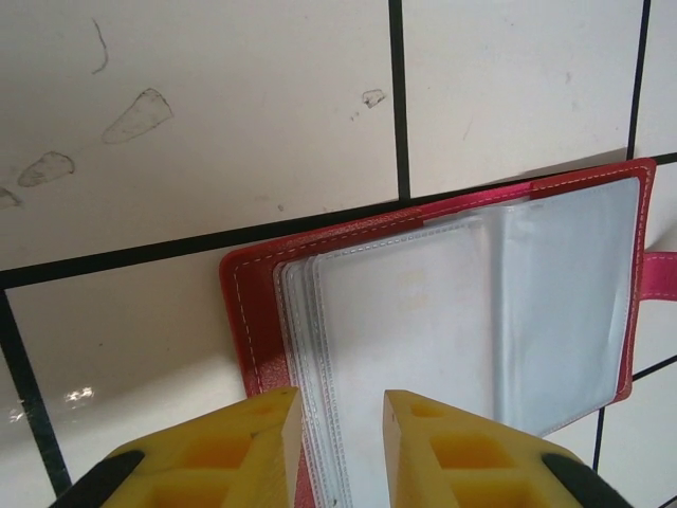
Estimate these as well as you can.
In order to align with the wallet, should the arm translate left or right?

right

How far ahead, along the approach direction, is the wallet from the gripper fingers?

4.3 cm

